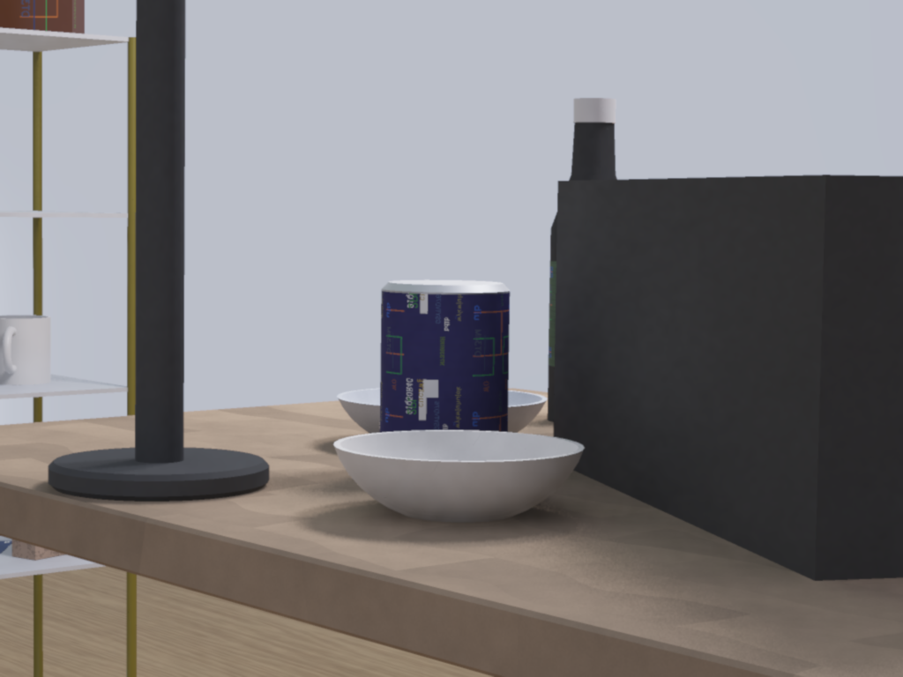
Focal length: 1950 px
Taking depth into account, the can at 444,355 and the bowl at 458,480 are 18 centimetres apart.
Seen from the camera, the can at 444,355 lies at a depth of 109 centimetres.
The bowl at 458,480 is at a depth of 92 centimetres.
Looking through the camera, the point at 65,6 is about 230 centimetres away.
The point at 466,299 lies at a distance from the point at 460,498 of about 19 centimetres.
The depth of the point at 510,415 is 121 centimetres.
From the viewpoint of this photo, the point at 466,299 is 109 centimetres away.
The depth of the point at 444,508 is 94 centimetres.
